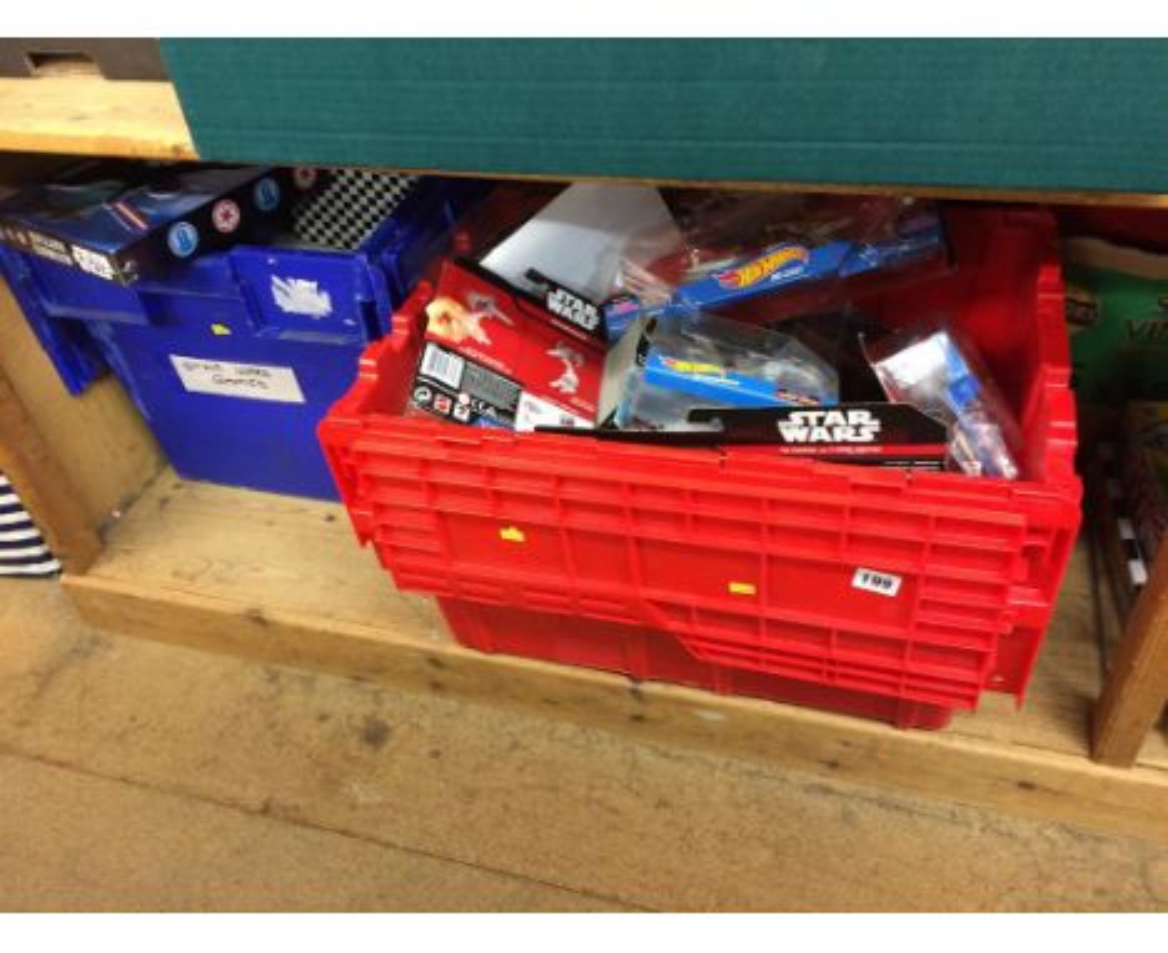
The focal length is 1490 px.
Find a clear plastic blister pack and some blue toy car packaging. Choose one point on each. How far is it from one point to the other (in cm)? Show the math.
Clear plastic blister pack: at (717, 372), depth ≈ 125.6 cm
Blue toy car packaging: at (774, 253), depth ≈ 130.7 cm
Offset in the image plane ≈ 12.2 cm
Depth offset = 130.7 - 125.6 = 5.1 cm
Distance = sqrt(offset in the image plane^2 + depth offset^2) = sqrt(12.2^2 + 5.1^2) = 13.2 cm
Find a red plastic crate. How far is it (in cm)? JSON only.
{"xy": [747, 517], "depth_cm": 115.5}
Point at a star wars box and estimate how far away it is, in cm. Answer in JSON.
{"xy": [505, 357], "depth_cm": 131.8}
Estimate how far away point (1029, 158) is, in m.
0.982
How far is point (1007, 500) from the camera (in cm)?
108.6
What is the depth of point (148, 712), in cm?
156.9
